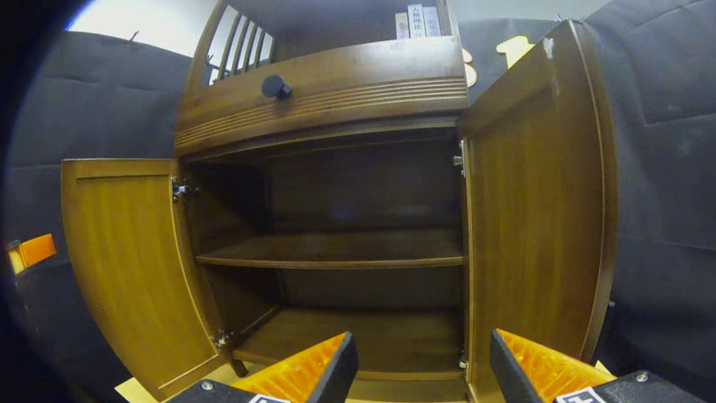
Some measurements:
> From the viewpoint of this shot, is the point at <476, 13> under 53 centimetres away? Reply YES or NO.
NO.
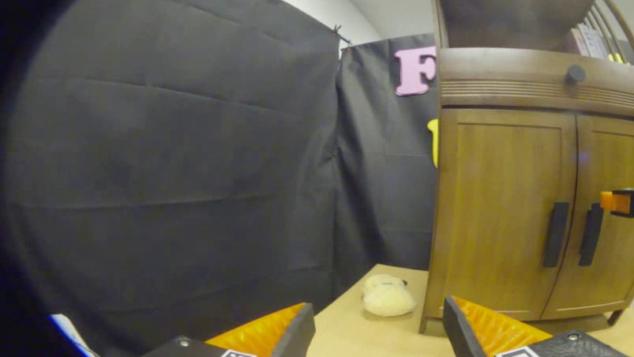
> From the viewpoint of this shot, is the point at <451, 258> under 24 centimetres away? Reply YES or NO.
NO.
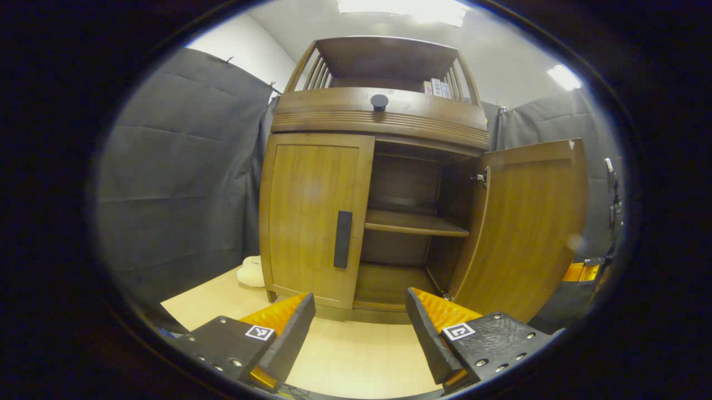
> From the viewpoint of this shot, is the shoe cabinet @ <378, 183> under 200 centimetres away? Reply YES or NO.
YES.
